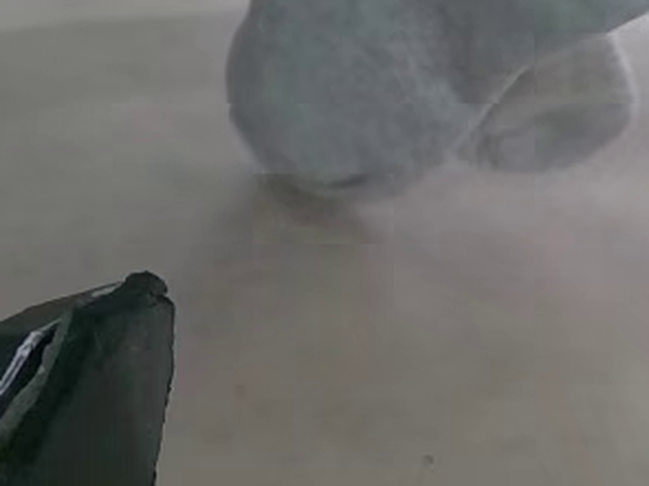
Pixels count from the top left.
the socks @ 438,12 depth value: 21.2 cm
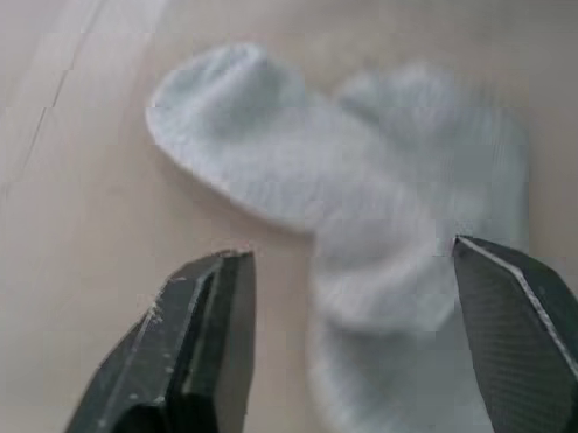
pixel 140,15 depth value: 27.1 cm
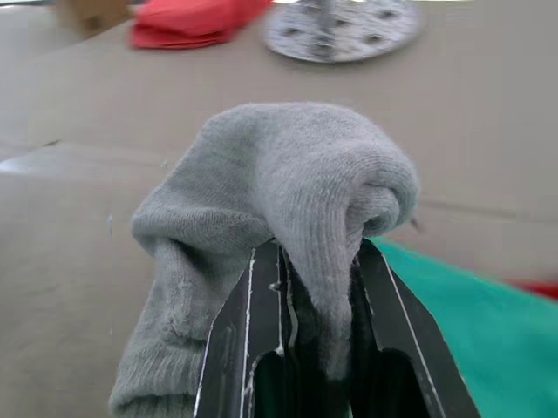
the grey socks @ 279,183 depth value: 7.6 cm
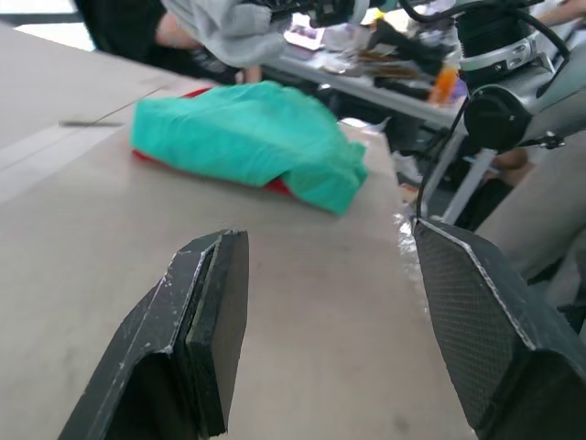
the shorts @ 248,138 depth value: 35.6 cm
